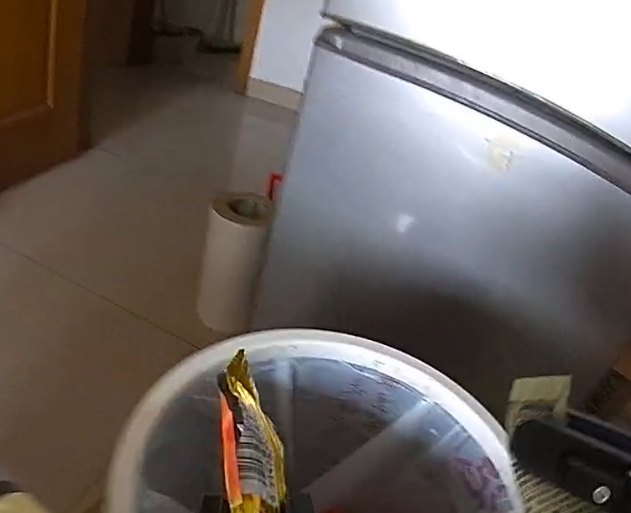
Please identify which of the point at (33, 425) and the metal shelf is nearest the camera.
No metal shelf in view.
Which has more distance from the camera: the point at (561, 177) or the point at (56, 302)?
point at (56, 302)
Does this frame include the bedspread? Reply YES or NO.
NO.
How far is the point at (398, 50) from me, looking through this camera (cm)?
53.7
